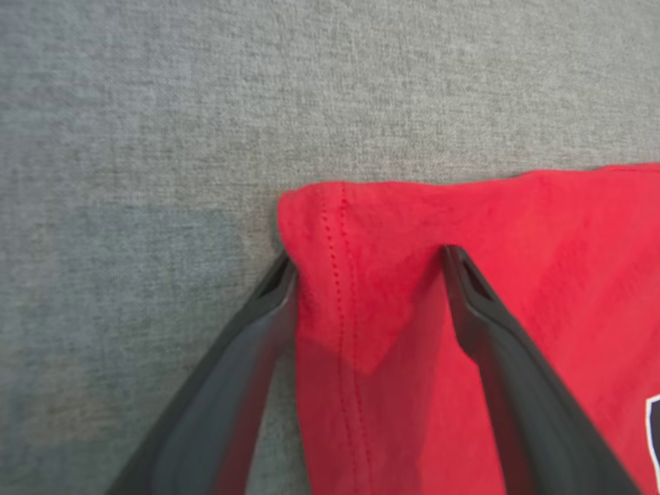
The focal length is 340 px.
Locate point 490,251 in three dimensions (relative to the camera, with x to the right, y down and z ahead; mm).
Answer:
(55, 1, 111)

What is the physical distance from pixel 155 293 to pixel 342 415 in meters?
0.060

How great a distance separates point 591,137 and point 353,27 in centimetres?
10.6

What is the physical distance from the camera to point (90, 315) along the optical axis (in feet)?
0.271

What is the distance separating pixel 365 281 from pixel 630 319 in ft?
0.396

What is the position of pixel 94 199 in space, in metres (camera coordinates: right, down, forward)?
(-0.055, -0.011, 0.083)

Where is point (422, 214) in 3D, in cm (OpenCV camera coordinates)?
(2.9, -1.1, 10.2)

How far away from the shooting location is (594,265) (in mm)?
120

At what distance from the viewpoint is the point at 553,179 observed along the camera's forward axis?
11.5cm

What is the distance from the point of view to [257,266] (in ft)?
0.302

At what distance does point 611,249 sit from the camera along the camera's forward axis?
123 millimetres

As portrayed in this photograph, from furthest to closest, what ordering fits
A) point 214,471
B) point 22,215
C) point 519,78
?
point 519,78, point 22,215, point 214,471

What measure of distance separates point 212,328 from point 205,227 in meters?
0.026

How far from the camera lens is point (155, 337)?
0.086 m

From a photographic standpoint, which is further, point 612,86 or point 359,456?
point 612,86

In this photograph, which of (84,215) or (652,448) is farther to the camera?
(652,448)

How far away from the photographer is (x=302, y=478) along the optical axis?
97mm

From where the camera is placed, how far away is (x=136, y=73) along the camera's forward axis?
0.085 metres

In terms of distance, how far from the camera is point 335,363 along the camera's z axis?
0.097m

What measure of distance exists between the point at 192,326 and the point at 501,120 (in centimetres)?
11.8

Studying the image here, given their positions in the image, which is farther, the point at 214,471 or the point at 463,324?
the point at 463,324

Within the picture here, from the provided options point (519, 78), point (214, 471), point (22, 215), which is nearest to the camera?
point (214, 471)

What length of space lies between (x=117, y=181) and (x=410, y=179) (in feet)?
0.256
